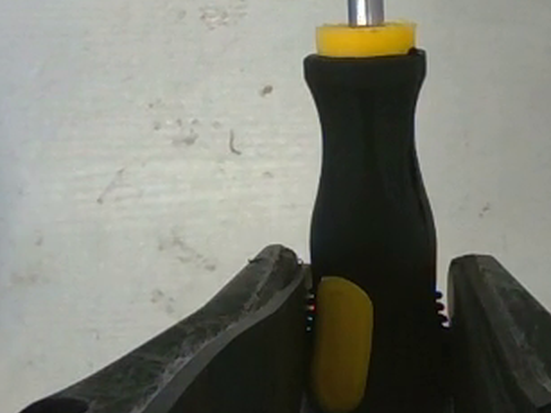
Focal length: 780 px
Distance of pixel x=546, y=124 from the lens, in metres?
0.312

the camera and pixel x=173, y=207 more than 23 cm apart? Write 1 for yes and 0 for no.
1

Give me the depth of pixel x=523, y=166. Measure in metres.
0.321

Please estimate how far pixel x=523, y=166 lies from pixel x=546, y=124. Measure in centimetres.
2.0

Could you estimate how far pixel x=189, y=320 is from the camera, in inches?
4.2

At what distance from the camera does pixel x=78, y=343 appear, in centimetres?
38.9

